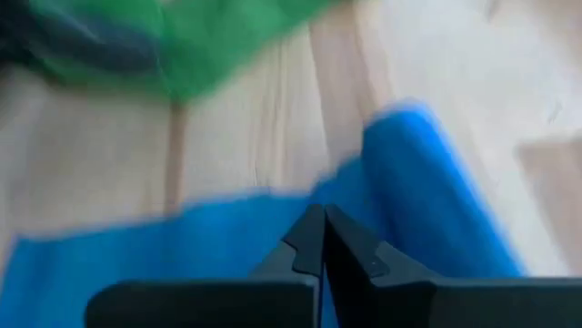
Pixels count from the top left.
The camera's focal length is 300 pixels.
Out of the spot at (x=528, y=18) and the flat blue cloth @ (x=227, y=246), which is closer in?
flat blue cloth @ (x=227, y=246)
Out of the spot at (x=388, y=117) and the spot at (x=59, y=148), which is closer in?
spot at (x=388, y=117)
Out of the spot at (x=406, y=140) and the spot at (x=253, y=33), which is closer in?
spot at (x=406, y=140)
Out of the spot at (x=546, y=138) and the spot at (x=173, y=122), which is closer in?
spot at (x=546, y=138)
